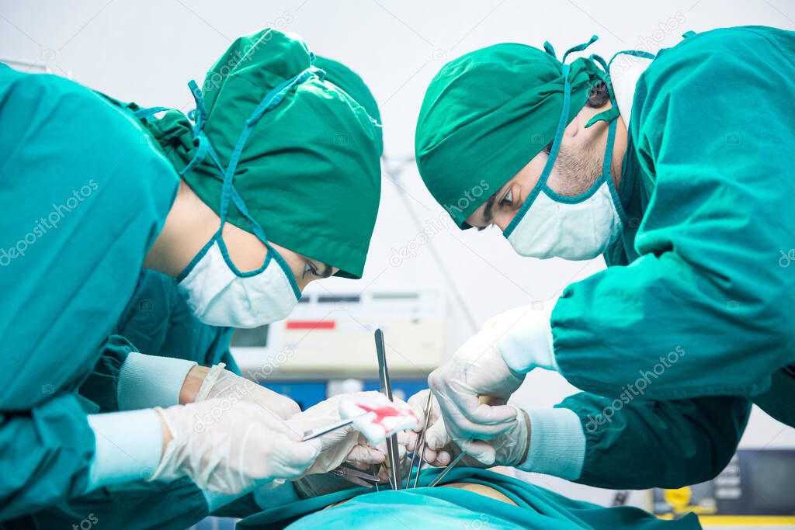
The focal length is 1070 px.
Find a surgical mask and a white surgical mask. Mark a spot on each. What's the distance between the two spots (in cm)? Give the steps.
Surgical mask: pixel (216, 262), depth ≈ 119.1 cm
White surgical mask: pixel (567, 214), depth ≈ 129.7 cm
Gap across the image ≈ 41.1 cm
Depth gap = 129.7 − 119.1 = 10.6 cm
Straight-line distance = √(gap across the image² + depth gap²) = √(41.1² + 10.6²) = 42.4 cm
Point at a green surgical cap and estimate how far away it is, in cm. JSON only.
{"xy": [286, 153], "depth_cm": 120.0}
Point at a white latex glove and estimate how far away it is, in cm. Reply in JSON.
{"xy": [230, 445], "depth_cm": 110.0}
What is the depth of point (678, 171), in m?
1.079
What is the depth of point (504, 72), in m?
1.293
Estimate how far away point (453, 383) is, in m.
1.240
